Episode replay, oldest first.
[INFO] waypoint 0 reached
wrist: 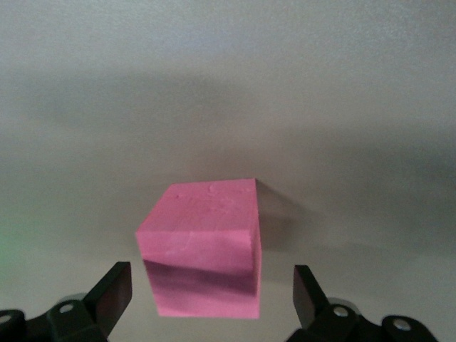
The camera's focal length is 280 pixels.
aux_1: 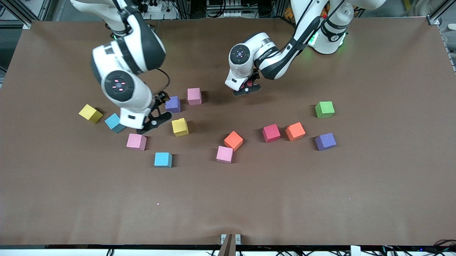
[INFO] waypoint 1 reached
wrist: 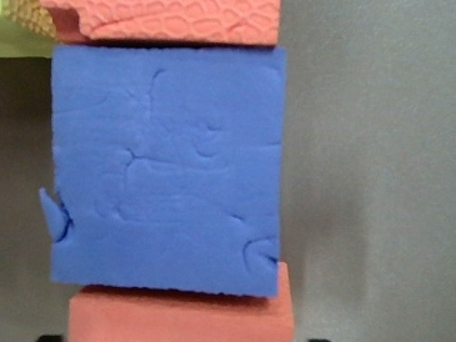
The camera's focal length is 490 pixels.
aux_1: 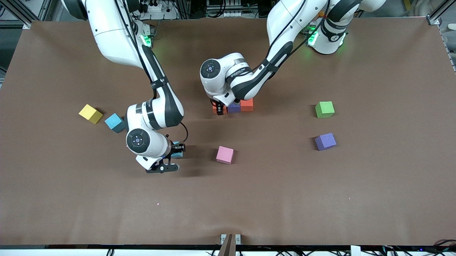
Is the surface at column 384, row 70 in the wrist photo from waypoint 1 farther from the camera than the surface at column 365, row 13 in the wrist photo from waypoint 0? yes
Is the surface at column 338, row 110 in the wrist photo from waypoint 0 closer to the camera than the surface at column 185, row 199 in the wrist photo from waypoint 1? no
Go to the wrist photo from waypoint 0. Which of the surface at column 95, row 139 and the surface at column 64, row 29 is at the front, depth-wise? surface at column 64, row 29
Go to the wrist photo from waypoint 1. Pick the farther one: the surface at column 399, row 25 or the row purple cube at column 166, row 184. surface at column 399, row 25
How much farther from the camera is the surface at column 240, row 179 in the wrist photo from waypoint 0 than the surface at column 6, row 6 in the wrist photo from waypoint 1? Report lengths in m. 0.057
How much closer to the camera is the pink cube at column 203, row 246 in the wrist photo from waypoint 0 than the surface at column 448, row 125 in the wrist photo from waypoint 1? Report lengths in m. 0.039
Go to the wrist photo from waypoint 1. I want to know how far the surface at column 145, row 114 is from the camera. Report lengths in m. 0.119
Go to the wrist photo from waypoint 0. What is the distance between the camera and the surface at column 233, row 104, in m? 0.163
